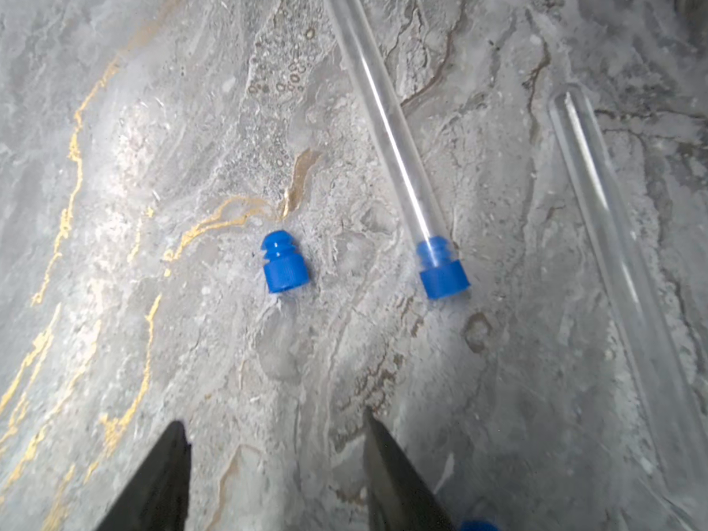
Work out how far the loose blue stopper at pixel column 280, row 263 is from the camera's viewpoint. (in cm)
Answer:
14.1
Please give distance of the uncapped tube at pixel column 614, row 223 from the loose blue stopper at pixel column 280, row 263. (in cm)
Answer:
14.1
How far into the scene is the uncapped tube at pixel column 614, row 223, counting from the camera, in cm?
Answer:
18.3
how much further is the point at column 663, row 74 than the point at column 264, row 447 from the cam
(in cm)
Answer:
4.6
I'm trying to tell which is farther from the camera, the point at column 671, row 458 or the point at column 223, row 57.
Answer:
point at column 671, row 458
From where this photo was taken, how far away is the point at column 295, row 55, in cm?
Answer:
15.7
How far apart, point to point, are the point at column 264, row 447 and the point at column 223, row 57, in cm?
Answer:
14.7
